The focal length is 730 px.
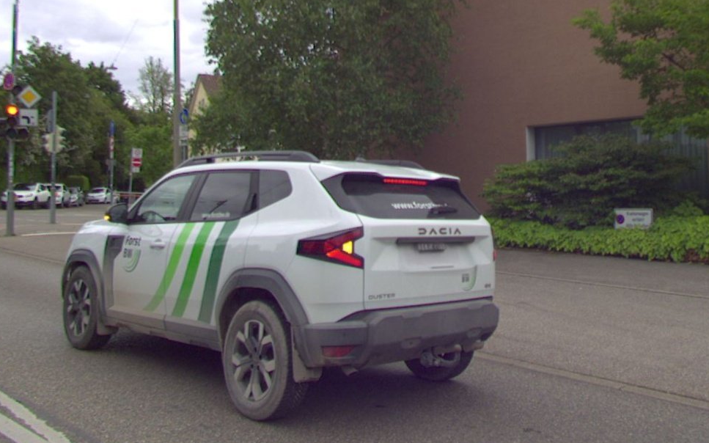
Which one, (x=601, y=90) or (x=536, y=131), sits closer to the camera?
(x=601, y=90)

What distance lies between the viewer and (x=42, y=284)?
10837 mm

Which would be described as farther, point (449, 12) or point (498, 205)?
point (449, 12)

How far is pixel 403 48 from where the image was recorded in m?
19.0

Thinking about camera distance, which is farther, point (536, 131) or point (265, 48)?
point (536, 131)

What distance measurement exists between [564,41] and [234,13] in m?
7.84

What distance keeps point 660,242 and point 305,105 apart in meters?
7.22

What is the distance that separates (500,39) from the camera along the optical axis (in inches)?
733

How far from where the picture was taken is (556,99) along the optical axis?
57.1 feet

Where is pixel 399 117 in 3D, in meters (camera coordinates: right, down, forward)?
(1.07, -2.35, 16.97)

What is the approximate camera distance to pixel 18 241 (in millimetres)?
18127

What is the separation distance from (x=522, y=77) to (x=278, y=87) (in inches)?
264

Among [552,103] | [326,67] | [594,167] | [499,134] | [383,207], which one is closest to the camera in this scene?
[383,207]

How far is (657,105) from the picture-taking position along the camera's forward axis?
41.8ft

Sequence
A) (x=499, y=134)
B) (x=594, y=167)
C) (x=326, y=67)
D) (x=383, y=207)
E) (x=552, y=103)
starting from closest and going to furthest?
(x=383, y=207)
(x=594, y=167)
(x=326, y=67)
(x=552, y=103)
(x=499, y=134)

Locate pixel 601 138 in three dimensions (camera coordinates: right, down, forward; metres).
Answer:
(5.15, -1.66, 14.70)

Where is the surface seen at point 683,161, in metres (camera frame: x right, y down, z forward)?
(6.70, -1.16, 14.25)

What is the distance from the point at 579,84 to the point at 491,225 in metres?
14.1

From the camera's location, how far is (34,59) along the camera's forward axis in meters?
54.5

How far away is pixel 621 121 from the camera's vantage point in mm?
16497

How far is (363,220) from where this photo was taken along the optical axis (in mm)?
4077

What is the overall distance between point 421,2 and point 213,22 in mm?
5094

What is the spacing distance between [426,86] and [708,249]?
764 centimetres
